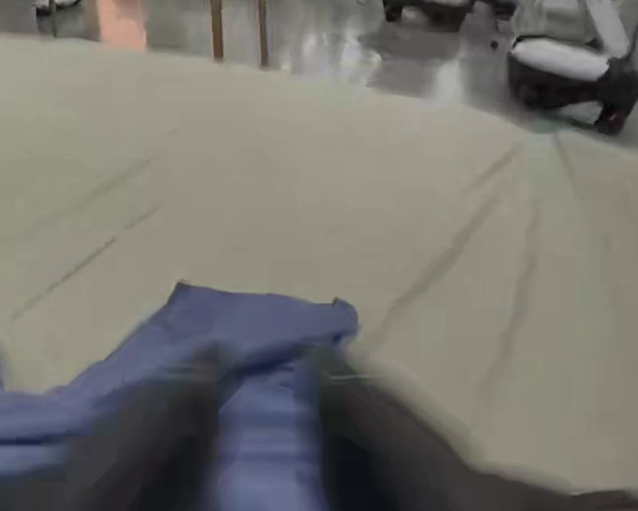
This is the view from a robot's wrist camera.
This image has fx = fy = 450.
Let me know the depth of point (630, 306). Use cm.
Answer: 41.7 cm.
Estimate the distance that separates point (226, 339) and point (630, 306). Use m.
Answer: 0.413 m.
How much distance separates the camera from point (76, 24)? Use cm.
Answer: 295.0 cm.
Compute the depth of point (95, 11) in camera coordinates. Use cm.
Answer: 331.1 cm.
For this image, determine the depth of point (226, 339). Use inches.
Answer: 13.8 in.
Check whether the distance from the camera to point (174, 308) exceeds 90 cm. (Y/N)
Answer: N.
